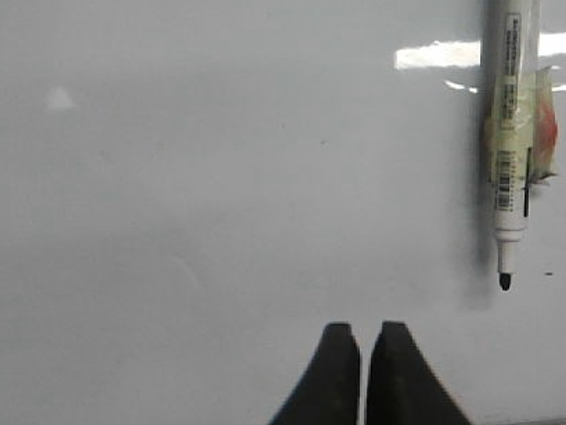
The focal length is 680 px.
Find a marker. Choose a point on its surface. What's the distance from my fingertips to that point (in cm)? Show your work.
Where the fingertips would meet: at (362, 372), depth ≈ 11.6 cm
Marker: at (512, 115), depth ≈ 25.8 cm
Ahead = object depth - fingertip depth = 25.8 - 11.6 = 14.2 cm
Right of the fingertips ≈ 5.6 cm
Down from the fingertips ≈ -5.7 cm
Distance = √(ahead² + right² + down²) = √(14.2² + 5.6² + (-5.7)²) = 16.3 cm
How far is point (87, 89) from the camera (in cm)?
27.7
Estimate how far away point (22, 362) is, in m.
0.293
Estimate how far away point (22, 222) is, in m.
0.284
